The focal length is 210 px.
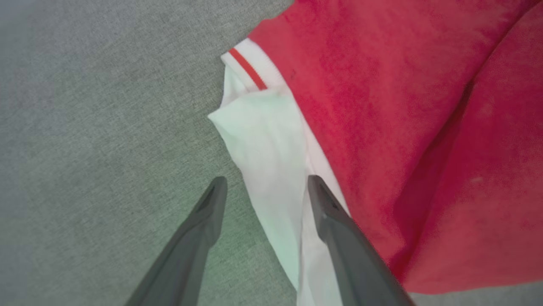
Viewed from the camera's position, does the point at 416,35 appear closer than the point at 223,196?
No

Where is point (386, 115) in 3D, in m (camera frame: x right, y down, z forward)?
(0.069, -0.018, 0.122)

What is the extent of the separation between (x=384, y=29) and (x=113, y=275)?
0.762ft

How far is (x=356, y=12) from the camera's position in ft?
0.420

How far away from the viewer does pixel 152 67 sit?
0.140m

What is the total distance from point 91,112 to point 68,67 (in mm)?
40

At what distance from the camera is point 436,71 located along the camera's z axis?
0.124 metres

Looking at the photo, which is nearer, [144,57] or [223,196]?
[223,196]

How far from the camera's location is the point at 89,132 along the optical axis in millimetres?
136

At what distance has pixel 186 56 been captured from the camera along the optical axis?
5.51 inches

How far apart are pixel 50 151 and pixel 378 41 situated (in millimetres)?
227

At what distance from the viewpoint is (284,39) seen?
125 mm

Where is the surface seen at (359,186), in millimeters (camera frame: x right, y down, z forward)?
(52, 23, 119)

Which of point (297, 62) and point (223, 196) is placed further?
point (297, 62)

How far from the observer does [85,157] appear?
13.5cm

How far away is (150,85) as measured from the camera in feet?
0.454

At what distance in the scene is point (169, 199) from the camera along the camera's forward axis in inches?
5.19

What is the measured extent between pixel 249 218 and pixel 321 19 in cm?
13.3

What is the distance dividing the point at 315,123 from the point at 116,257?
0.152 meters

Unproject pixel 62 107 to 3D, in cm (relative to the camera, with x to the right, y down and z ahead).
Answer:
(-14.4, -2.7, 13.9)
